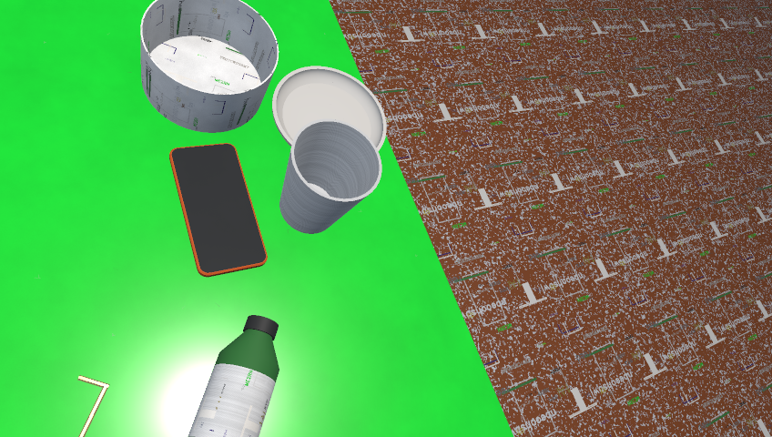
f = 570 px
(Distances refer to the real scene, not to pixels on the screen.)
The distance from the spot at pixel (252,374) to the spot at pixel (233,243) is 0.15 metres.
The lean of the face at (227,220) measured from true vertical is 90°.
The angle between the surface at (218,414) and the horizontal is 26°.
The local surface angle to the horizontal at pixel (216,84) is 0°.
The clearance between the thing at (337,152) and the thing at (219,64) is 0.08 metres.
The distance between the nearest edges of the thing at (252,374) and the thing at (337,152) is 0.11 metres.
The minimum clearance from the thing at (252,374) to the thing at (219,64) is 0.22 metres.
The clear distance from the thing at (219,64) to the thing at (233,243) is 0.02 metres.
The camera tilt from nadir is 35°.
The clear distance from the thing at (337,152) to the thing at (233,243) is 0.03 metres.
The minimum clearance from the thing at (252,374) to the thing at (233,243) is 0.06 metres.
